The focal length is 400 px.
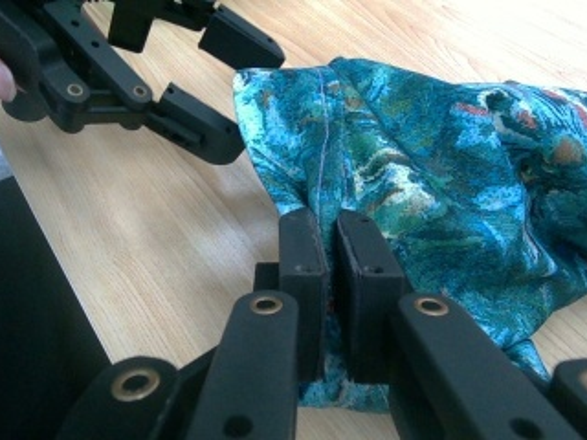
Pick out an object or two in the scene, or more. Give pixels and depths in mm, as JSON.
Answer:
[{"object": "cloth", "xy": [472, 175], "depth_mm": 146}]

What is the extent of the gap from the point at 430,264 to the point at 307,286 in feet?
0.239

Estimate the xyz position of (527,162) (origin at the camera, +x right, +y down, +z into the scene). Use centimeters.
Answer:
(9.3, -2.3, 15.8)

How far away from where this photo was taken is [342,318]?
0.295ft

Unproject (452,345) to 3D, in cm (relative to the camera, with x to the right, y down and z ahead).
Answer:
(2.5, 2.0, 6.2)

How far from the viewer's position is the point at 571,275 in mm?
175

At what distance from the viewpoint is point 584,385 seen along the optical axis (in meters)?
0.055

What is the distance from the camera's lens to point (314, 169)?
12.0 cm

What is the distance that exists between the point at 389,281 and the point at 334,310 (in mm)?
22

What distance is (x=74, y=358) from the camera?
254 millimetres

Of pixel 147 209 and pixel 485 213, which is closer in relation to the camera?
pixel 485 213

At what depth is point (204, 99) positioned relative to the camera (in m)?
0.282

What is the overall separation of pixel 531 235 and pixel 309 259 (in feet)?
0.384

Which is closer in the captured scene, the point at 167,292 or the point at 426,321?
the point at 426,321

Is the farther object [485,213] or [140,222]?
[140,222]

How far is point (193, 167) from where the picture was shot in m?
0.245

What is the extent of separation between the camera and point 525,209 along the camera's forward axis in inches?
5.98

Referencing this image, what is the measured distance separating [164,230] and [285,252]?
148 mm
